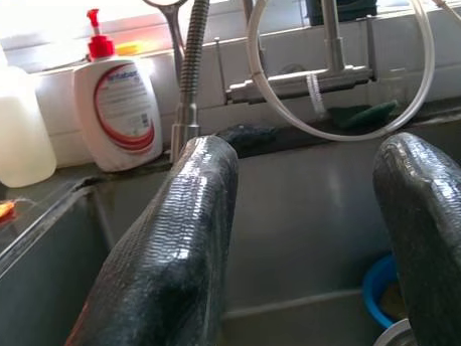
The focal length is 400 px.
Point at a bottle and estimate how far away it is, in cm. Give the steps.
Location: (116, 102)
Edge pixels: (93, 9), (130, 167)
Size in the image = sqrt((130 - 93)^2 + (167 - 9)^2) = 162 px
Actual size ≈ 18.3 cm
Distance = focal length * actual size / size in the image = 400 * 18.3 / 162 = 45.2 cm
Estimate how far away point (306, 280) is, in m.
0.514
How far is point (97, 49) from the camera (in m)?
0.457
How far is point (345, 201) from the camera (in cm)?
49.7
